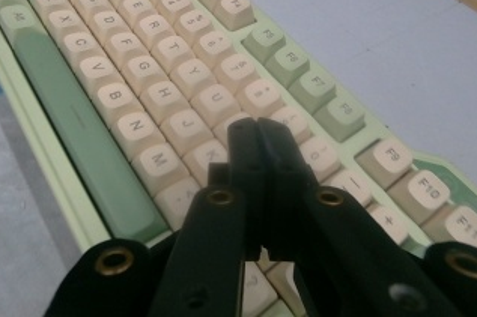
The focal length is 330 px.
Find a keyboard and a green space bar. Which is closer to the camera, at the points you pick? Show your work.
Keyboard: pixel (140, 57), depth: about 15.7 cm
Green space bar: pixel (131, 217), depth: about 11.6 cm
Comparison: 11.6 < 15.7
Answer: green space bar
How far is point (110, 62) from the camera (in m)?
0.159
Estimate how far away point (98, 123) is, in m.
0.136
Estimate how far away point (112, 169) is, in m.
0.125
